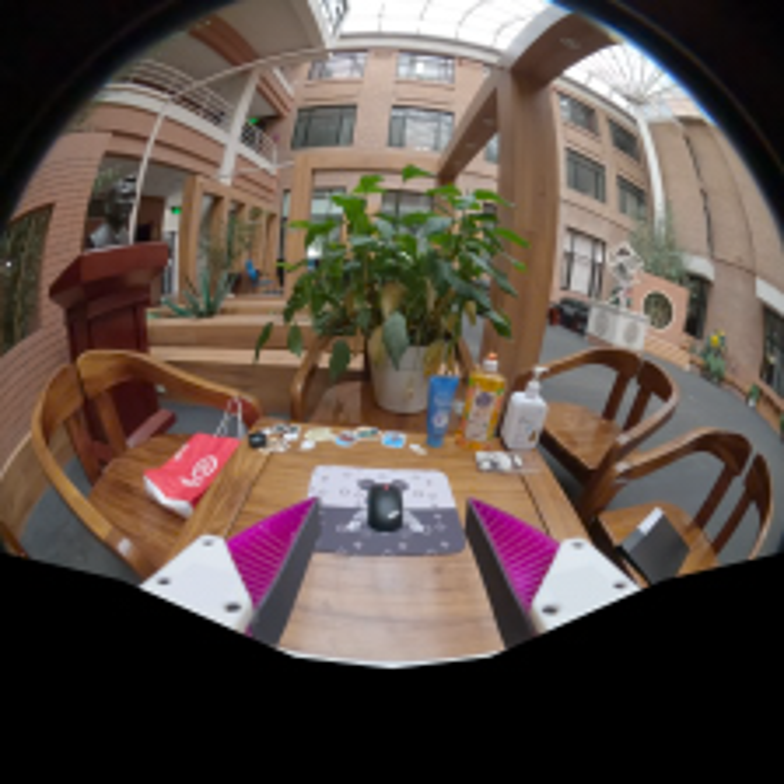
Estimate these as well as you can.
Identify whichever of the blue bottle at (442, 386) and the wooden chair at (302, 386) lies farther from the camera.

wooden chair

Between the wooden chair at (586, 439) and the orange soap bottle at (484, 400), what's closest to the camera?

orange soap bottle

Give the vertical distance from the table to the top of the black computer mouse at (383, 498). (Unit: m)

0.028

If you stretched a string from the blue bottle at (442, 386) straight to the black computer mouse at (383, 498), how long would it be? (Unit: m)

0.268

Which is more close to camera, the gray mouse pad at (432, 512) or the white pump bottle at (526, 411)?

gray mouse pad

